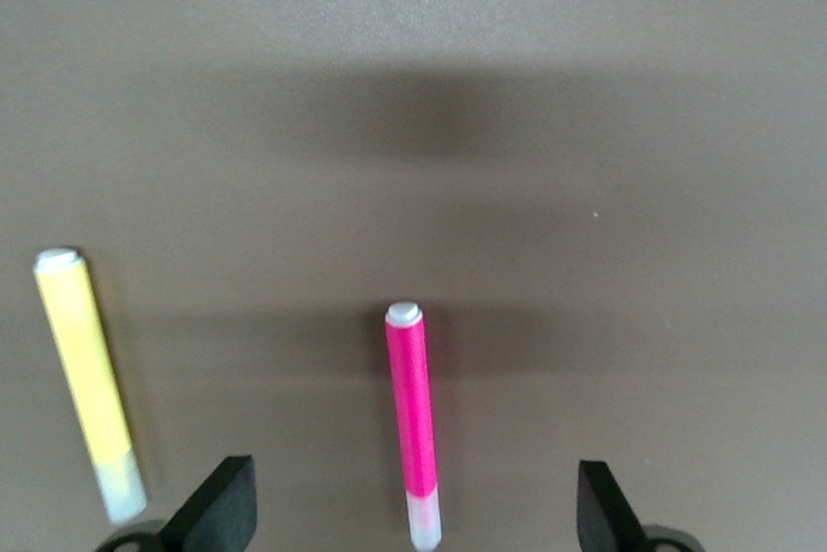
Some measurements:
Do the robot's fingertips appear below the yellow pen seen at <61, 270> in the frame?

Yes.

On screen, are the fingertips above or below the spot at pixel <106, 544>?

In the camera image, the fingertips are above the spot at pixel <106, 544>.

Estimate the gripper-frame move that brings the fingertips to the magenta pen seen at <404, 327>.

1.0 centimetres to the left, 2.9 centimetres up and 6.8 centimetres forward.

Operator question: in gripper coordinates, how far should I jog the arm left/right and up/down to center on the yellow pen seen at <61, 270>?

Go 14.6 centimetres to the left and 5.4 centimetres up.

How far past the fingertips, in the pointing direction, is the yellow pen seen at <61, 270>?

About 6.0 centimetres, forward only.

